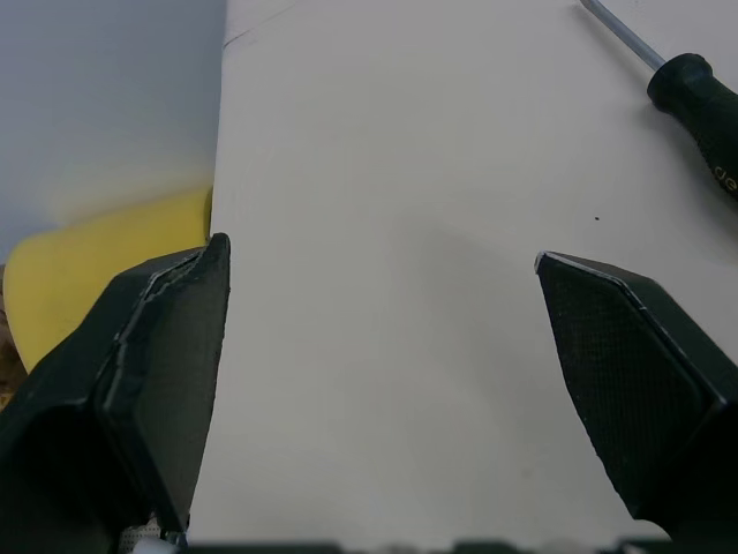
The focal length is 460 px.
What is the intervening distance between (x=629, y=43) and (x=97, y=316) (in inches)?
9.72

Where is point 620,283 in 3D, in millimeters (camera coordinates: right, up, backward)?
(40, -1, -71)

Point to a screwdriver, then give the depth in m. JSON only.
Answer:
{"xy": [692, 97], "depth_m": 0.180}

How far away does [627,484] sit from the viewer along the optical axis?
0.225 feet

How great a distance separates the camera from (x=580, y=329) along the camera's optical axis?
8.2 centimetres

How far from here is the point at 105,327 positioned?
2.33 inches

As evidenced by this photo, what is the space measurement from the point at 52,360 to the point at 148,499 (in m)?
0.022

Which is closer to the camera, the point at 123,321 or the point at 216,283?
the point at 123,321

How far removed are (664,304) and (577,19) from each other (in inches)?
8.89

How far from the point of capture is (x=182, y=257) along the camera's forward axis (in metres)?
0.078

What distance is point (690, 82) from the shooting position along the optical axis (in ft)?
0.602

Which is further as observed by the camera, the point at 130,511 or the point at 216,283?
the point at 216,283

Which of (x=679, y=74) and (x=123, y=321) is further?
(x=679, y=74)

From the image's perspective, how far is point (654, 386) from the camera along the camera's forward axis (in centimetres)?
6.3

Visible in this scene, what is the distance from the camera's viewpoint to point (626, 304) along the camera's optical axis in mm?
68

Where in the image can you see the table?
[381,139]

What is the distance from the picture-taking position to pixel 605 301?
0.073 m

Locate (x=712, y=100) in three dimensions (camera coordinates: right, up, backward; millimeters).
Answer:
(134, 68, -175)
